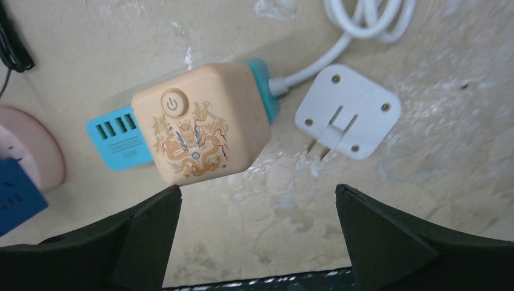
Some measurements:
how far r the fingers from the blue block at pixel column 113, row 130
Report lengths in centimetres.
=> 14.9 cm
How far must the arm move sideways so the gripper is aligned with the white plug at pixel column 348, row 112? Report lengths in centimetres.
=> right by 6.5 cm
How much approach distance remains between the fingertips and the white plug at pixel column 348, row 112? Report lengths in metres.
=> 0.066 m
